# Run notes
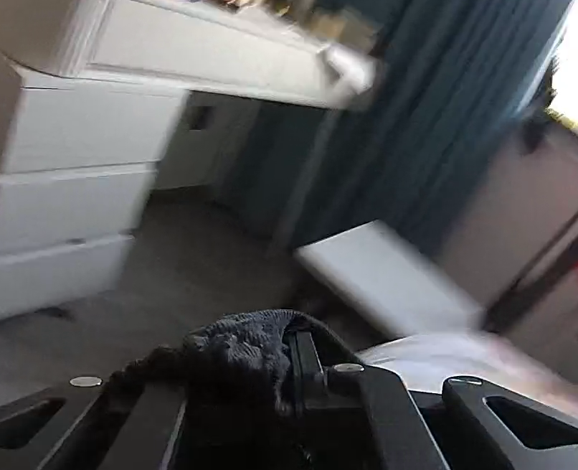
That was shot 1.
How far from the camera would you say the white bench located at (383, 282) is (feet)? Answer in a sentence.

I'd say 4.2 feet.

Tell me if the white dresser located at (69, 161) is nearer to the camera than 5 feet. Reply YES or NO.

YES

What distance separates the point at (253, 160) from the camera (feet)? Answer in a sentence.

Its depth is about 6.4 feet.

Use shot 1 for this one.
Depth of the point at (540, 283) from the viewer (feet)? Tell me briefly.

Somewhere near 3.0 feet.

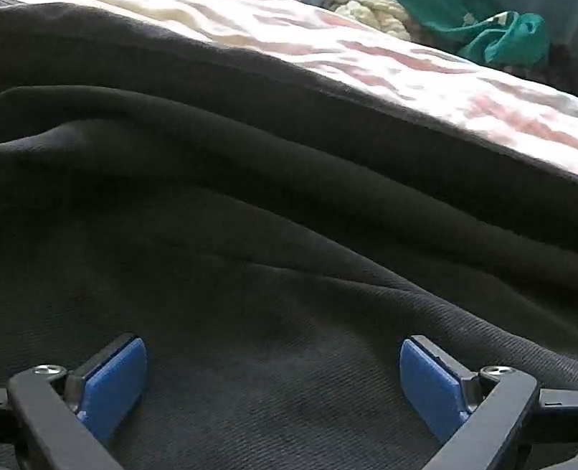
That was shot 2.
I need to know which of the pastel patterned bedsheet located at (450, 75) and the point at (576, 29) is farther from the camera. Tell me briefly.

Probably the point at (576, 29).

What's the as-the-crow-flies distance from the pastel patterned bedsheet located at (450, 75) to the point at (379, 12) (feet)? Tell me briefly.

approx 3.1 feet

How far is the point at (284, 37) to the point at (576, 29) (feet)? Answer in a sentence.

I get 5.5 feet.

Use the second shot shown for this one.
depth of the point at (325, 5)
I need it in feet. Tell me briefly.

Maybe 5.1 feet.

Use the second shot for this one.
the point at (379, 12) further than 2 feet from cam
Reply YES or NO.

YES

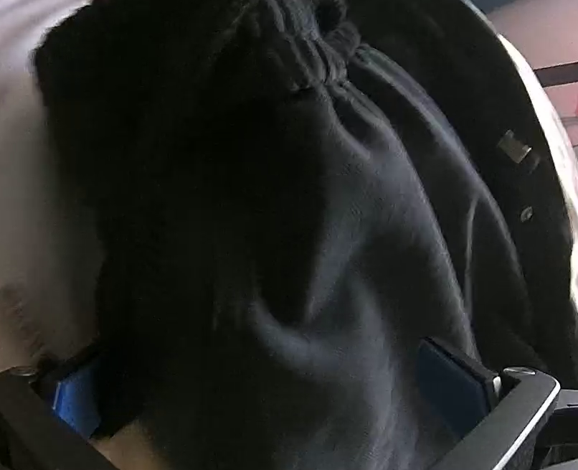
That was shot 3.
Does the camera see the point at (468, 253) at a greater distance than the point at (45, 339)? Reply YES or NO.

YES

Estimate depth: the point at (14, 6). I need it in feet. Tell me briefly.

Depth: 0.6 feet.

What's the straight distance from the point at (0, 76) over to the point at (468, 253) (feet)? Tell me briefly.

Roughly 0.8 feet in a straight line.

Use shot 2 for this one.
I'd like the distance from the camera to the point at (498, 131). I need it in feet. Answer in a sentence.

It's about 1.8 feet away.

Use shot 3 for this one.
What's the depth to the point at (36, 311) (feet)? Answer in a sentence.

It's 0.5 feet away.

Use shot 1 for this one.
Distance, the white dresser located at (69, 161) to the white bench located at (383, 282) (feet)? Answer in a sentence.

The distance is about 2.5 feet.

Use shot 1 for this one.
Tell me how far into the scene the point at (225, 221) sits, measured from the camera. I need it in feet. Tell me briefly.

6.7 feet or so.

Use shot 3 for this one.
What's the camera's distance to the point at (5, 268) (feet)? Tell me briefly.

About 0.5 feet.

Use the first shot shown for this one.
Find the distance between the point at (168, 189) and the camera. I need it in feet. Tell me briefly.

6.3 feet.

